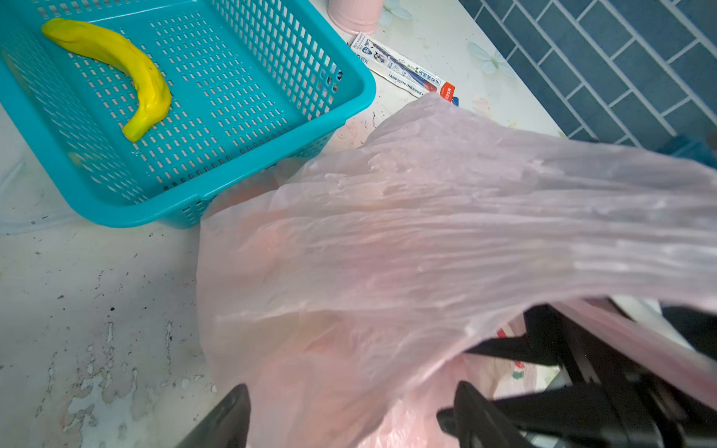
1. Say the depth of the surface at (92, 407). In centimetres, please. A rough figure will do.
The surface at (92, 407) sits about 19 centimetres away.
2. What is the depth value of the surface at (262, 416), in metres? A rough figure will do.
0.15 metres, roughly.
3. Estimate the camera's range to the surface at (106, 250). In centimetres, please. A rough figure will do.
24 centimetres or so.
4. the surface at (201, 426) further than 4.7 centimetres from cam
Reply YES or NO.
YES
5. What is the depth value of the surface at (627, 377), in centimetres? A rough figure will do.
About 11 centimetres.
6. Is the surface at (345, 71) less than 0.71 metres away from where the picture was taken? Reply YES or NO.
YES
